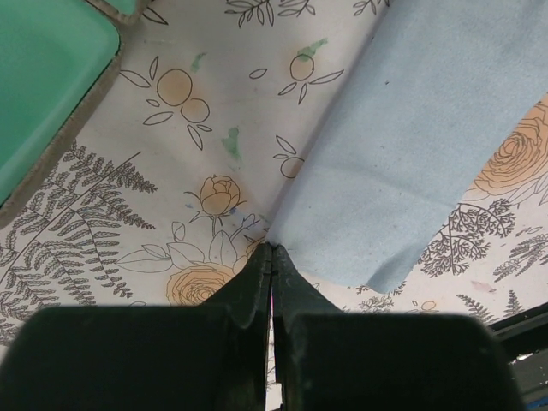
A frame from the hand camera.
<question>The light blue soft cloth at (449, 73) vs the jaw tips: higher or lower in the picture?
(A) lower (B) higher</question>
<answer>(B)</answer>
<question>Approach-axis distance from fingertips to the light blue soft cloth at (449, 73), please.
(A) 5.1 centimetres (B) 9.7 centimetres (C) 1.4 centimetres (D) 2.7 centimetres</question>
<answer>(D)</answer>
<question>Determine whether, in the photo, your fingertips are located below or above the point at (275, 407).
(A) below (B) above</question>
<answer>(B)</answer>
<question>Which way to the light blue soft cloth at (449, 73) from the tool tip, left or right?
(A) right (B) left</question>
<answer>(A)</answer>
